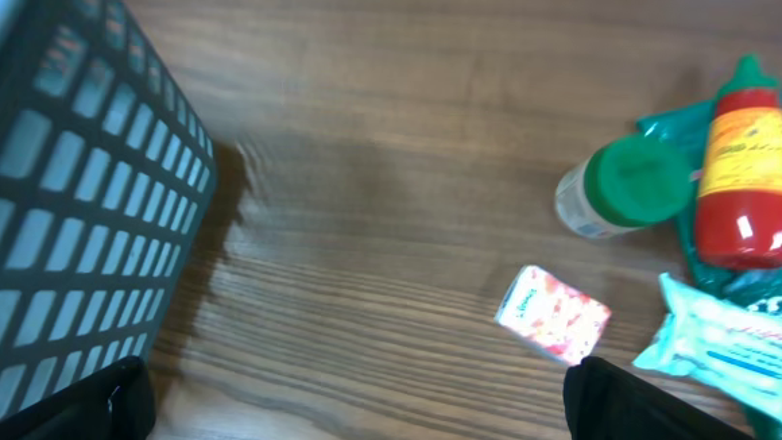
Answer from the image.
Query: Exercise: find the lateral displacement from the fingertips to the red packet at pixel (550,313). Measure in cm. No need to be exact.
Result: Right by 15 centimetres.
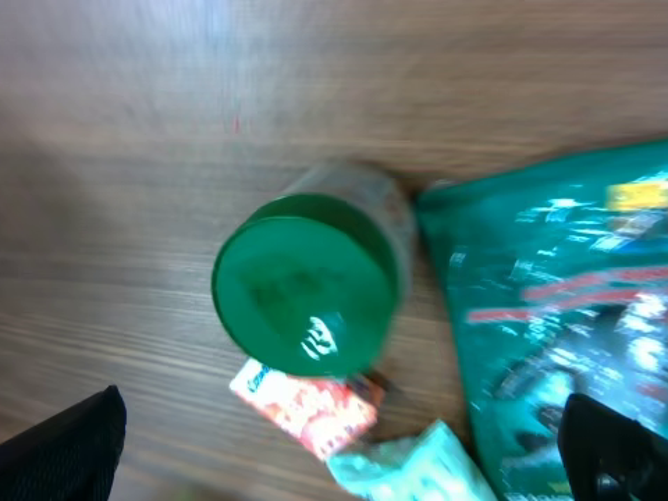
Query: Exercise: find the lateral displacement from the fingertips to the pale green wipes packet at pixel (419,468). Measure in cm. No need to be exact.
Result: Right by 4 centimetres.
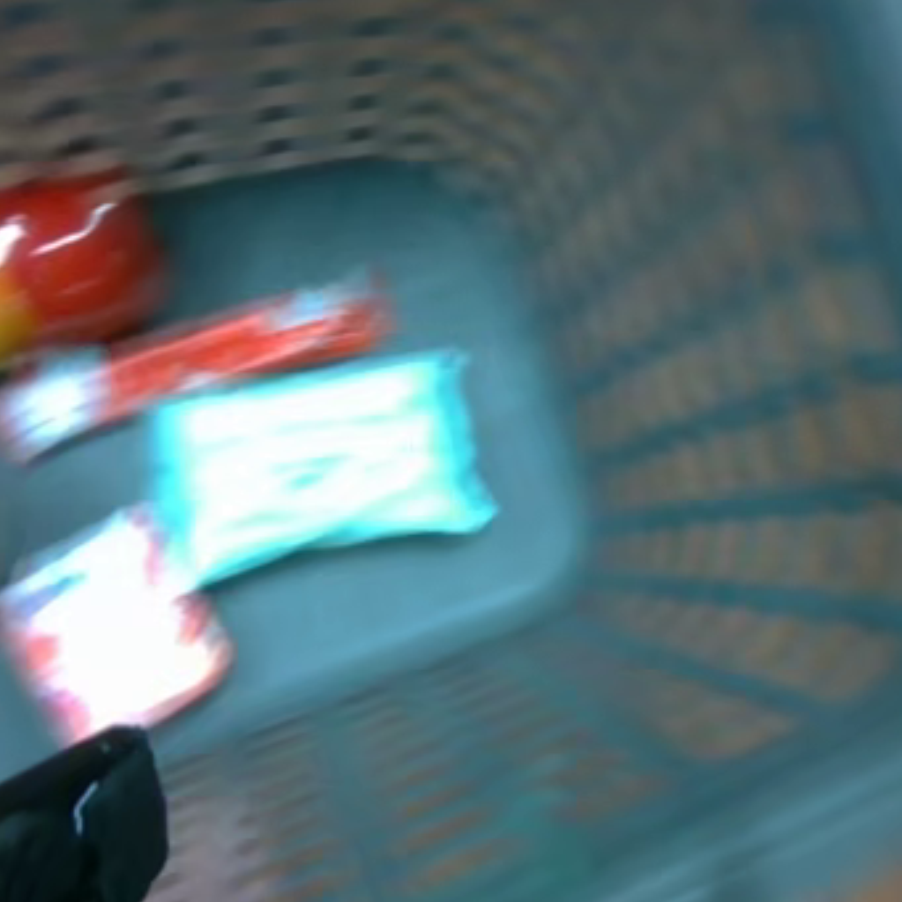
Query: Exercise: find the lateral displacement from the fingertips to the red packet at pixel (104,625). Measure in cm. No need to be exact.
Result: Left by 18 centimetres.
